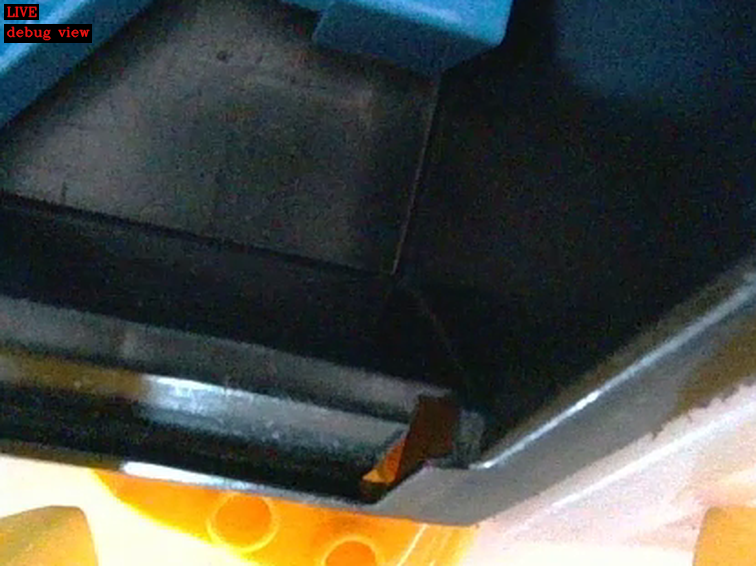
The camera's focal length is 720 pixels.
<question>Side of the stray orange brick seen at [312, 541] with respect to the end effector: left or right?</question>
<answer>left</answer>
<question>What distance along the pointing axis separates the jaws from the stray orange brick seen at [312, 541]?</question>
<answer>0.011 m</answer>
